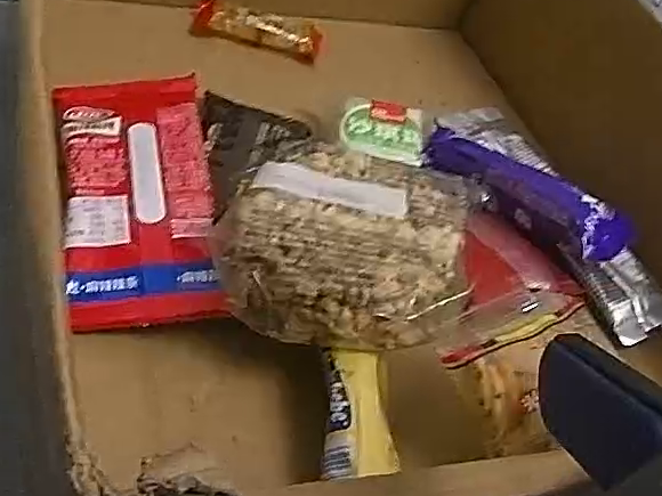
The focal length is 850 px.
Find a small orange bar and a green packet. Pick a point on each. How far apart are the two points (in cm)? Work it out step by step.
Small orange bar: at (259, 31), depth ≈ 45.6 cm
Green packet: at (385, 130), depth ≈ 38.3 cm
Offset in the image plane ≈ 7.9 cm
Depth offset = 45.6 − 38.3 = 7.3 cm
Total distance = √(offset in the image plane² + depth offset²) = √(7.9² + 7.3²) = 10.8 cm
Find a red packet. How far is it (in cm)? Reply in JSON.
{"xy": [134, 213], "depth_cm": 31.5}
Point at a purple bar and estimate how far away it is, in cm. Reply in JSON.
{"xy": [533, 196], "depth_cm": 36.4}
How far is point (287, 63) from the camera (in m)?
0.457
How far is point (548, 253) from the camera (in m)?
0.364
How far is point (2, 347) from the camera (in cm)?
30.9
